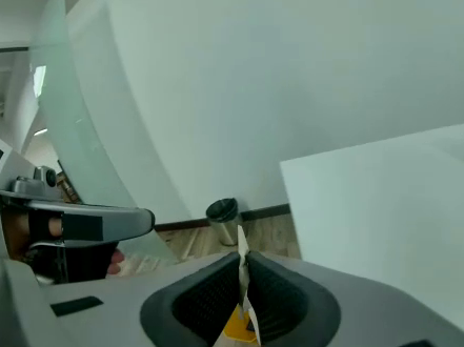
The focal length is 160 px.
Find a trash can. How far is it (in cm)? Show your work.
Position in the image: (225, 219)
Edges: (211, 226), (240, 219)
Size in pixels = √((240 - 211)² + (226 - 219)²) = 30 px
Physical size ≈ 20.9 cm
Distance from the camera = focal length × physical size / size in pixels = 160 × 20.9 / 30 = 111.5 cm
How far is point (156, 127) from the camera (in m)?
1.072
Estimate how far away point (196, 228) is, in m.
1.441
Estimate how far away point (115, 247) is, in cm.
12.2
